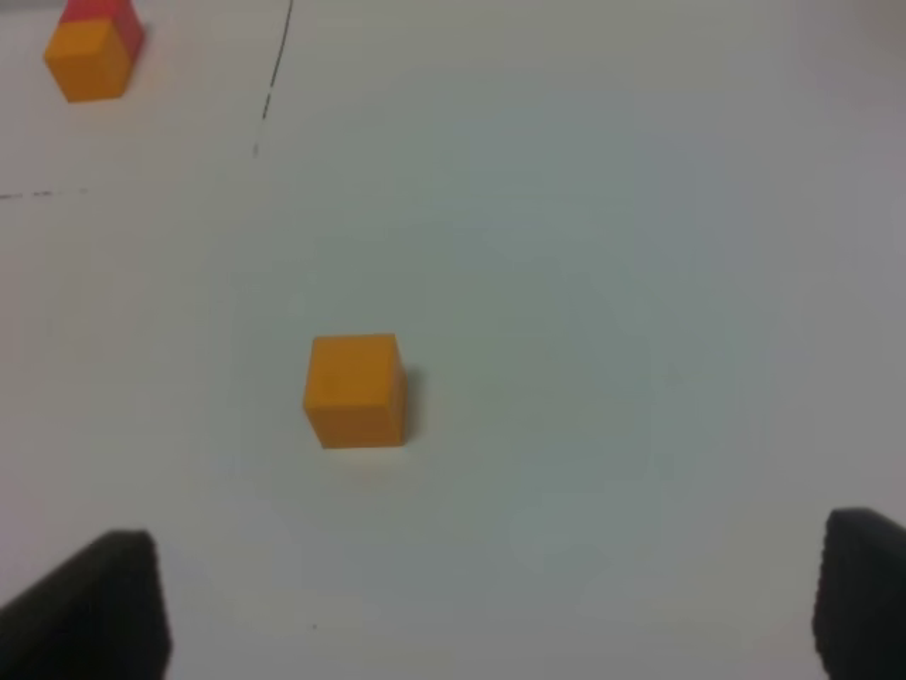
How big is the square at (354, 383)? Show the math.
Physical size ≈ 5.3 cm
Edge pixels: (354, 336), (354, 446)
Apparent size = 446 − 336 = 110 px
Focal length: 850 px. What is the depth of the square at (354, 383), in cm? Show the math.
Depth = focal length × physical size ÷ apparent size = 850 × 5.3 ÷ 110 = 41.0 cm
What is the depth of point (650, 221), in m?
0.49
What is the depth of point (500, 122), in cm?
56.0
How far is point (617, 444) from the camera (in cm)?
40.0
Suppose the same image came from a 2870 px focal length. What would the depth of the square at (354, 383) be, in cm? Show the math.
Depth = focal length × physical size ÷ apparent size = 2870 × 5.3 ÷ 110 = 138.3 cm
